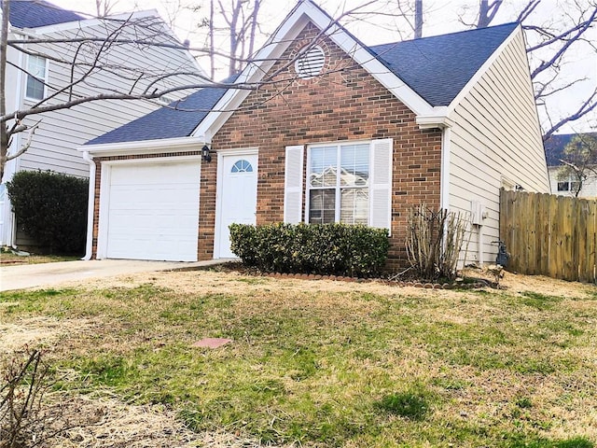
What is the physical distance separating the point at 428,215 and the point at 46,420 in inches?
257

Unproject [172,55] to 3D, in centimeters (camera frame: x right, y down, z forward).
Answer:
(-435, -580, 1753)

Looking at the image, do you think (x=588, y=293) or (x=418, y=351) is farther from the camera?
(x=588, y=293)

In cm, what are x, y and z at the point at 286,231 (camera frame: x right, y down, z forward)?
(-20, 14, 877)

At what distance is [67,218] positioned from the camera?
548 inches

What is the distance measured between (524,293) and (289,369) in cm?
486

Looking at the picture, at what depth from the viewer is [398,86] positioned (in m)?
8.82

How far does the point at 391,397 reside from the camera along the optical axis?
10.1 ft

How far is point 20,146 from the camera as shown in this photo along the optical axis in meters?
13.2

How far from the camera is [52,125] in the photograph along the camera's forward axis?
14.7 metres

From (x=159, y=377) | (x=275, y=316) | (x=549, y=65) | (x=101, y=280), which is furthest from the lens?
(x=549, y=65)

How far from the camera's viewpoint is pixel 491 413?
9.48 feet

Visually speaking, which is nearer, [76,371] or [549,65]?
[76,371]

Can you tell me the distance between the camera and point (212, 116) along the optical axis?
10.5m

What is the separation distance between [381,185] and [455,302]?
3391mm

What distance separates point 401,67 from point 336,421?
9298mm

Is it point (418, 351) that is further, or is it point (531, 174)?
point (531, 174)

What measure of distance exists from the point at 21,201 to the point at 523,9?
1940cm

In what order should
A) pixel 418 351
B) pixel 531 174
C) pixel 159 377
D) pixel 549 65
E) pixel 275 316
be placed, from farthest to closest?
1. pixel 549 65
2. pixel 531 174
3. pixel 275 316
4. pixel 418 351
5. pixel 159 377

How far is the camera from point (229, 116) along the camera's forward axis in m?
10.6

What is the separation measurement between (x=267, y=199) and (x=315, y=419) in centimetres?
751

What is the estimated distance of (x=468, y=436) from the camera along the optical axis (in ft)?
8.59

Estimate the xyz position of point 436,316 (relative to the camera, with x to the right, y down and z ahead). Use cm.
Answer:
(141, 95, 520)
